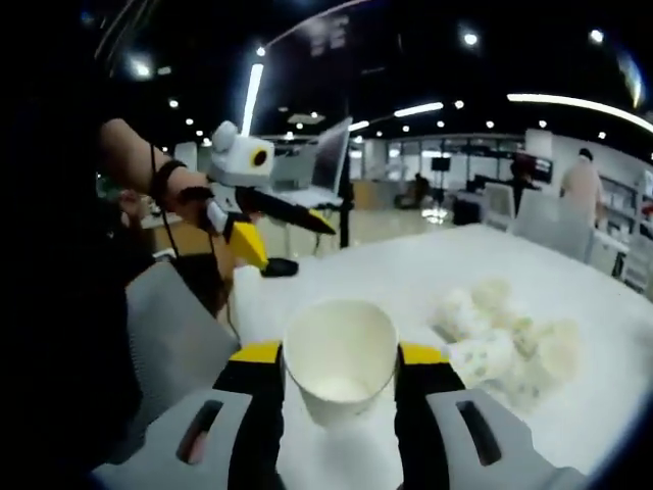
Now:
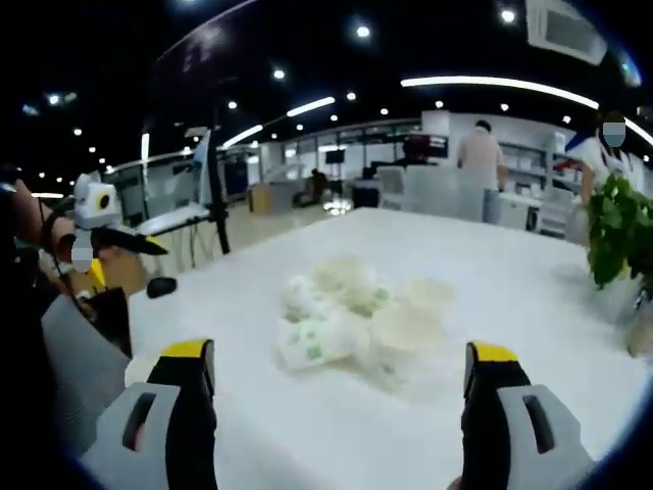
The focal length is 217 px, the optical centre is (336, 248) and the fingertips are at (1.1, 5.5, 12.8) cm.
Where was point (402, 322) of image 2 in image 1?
[556, 356]
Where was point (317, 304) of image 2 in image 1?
[478, 325]
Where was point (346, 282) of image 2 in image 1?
[497, 305]
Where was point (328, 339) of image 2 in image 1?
[495, 361]
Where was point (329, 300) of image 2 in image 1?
[486, 322]
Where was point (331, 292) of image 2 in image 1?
[486, 314]
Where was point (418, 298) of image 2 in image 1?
[566, 338]
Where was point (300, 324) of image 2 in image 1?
[470, 343]
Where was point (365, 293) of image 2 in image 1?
[512, 320]
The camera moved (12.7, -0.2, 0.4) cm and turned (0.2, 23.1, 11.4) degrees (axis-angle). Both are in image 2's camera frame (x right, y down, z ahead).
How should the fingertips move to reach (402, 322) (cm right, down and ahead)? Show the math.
In image 1: (556, 356)
Lens distortion: too large to triangulate
Estimated depth ≈ 20.2 cm
Right of the camera ≈ 6.6 cm
Down from the camera ≈ 7.4 cm
From the fingertips = (right, down, depth) - fingertips = (6.6, 7.4, 20.2) - (1.1, 5.5, 12.8) = (5.5, 1.9, 7.4) cm
Between the fingers? no
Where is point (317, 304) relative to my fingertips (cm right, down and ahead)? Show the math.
In image 1: (478, 325)
Lens distortion: too large to triangulate
Estimated depth ≈ 29.2 cm
Right of the camera ≈ -2.6 cm
Down from the camera ≈ 7.7 cm
From the fingertips = (right, down, depth) - fingertips = (-2.6, 7.7, 29.2) - (1.1, 5.5, 12.8) = (-3.7, 2.2, 16.4) cm
Between the fingers? no
